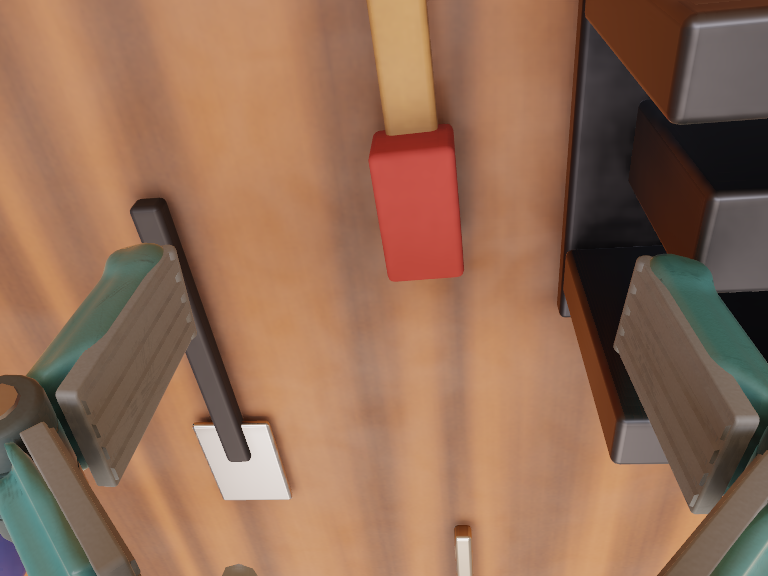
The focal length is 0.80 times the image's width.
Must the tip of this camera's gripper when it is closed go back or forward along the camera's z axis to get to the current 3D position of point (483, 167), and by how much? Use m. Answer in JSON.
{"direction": "forward", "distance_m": 0.043}

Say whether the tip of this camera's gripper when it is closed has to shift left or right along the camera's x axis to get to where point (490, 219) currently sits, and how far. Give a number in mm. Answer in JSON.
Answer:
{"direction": "right", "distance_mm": 28}

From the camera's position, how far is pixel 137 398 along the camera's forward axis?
11.6 centimetres

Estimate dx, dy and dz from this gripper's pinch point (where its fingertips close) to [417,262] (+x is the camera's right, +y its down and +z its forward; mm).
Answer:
(5, -8, 37)

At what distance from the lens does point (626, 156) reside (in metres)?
0.166

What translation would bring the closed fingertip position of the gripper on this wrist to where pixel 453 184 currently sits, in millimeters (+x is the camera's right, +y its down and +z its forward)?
(13, -28, 23)

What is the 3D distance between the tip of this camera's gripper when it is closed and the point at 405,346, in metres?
0.088

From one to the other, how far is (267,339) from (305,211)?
0.185 feet

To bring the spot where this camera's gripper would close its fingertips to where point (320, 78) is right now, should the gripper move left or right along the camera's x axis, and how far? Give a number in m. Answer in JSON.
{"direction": "left", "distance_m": 0.021}

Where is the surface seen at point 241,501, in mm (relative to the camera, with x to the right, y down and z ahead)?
(-66, 98, 285)

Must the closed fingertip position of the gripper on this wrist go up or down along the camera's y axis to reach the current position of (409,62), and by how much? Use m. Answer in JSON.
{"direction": "up", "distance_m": 0.057}

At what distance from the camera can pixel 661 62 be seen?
0.309 ft

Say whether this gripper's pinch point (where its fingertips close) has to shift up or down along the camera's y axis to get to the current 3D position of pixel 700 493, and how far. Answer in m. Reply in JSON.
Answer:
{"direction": "down", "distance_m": 0.032}

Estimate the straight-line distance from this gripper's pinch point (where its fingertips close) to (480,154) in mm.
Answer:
61

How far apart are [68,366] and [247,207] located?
9.8 centimetres

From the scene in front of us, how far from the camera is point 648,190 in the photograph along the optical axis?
15.1 cm

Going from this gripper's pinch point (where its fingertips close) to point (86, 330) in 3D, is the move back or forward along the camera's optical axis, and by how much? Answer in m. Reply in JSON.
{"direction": "back", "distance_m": 0.029}

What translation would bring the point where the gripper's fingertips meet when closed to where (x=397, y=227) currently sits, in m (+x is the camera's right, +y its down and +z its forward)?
(-0.001, -0.017, 0.031)

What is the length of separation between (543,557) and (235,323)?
18.9cm

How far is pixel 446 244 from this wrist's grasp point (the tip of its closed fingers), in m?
0.038
